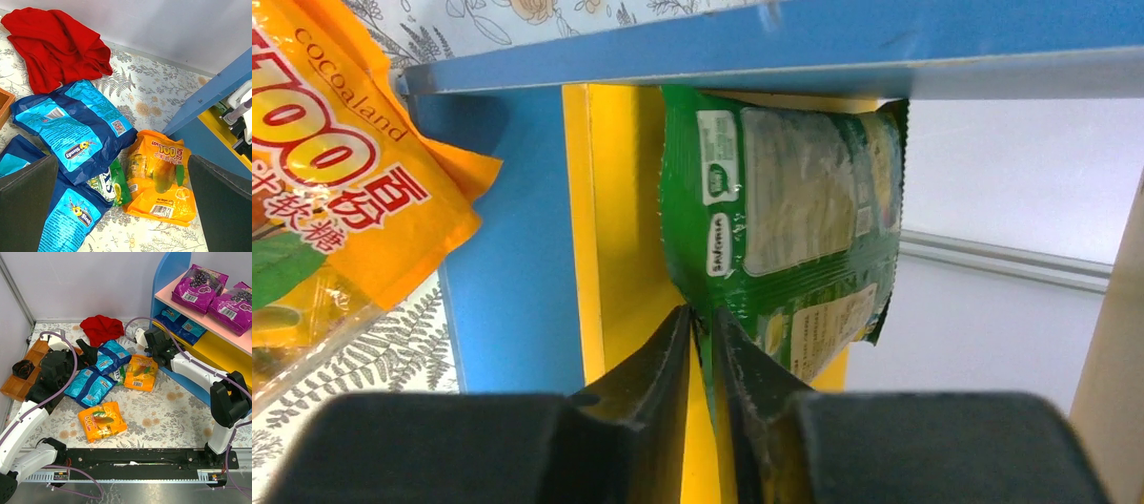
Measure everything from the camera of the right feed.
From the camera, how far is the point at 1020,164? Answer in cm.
Somewhere near 45.4 cm.
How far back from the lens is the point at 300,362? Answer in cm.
The camera is 15.8 cm from the point at 300,362.
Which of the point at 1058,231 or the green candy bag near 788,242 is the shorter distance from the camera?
The green candy bag near 788,242 is the nearer one.
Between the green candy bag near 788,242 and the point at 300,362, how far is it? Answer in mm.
Best guess: 179 mm.
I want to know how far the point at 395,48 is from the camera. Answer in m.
The depth is 0.203 m.
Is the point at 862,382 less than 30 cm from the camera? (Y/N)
N
